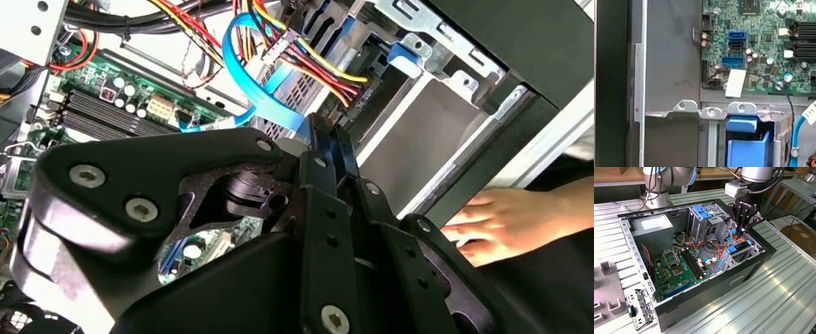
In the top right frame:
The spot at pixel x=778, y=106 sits 13.1 in from the camera.
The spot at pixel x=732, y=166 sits 7.5 in from the camera.
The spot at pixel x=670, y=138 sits 11.5 in from the camera.
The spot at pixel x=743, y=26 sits 13.3 in from the camera.
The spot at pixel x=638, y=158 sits 7.9 in from the camera.
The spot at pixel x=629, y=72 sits 7.9 in from the camera.
